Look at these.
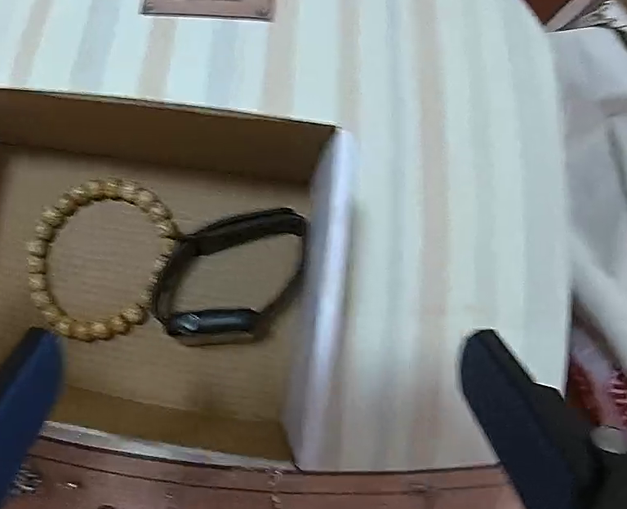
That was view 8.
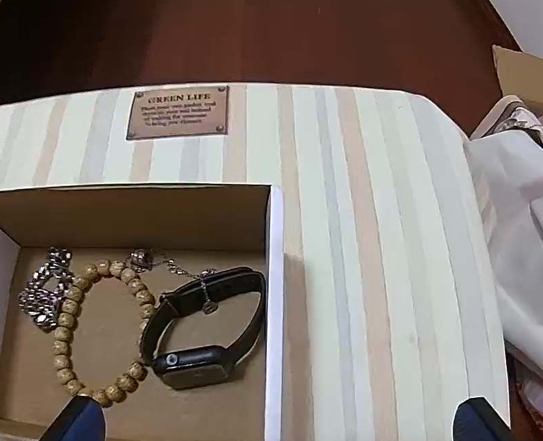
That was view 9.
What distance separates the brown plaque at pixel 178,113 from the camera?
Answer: 30 cm
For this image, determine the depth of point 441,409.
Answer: 21 cm
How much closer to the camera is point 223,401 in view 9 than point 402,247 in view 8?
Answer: 3 cm
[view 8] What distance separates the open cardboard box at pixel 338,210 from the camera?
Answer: 17 cm
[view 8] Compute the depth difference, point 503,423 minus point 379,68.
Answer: -17 cm
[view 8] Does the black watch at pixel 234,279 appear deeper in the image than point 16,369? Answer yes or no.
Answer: yes
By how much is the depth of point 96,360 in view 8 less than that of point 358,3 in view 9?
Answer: 90 cm
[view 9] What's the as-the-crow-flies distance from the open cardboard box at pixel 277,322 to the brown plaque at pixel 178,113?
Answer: 20 cm
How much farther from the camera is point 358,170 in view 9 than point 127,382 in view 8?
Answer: 7 cm
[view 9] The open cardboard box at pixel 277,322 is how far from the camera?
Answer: 16 cm
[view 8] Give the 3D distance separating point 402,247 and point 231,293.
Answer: 8 cm
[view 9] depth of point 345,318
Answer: 24 cm
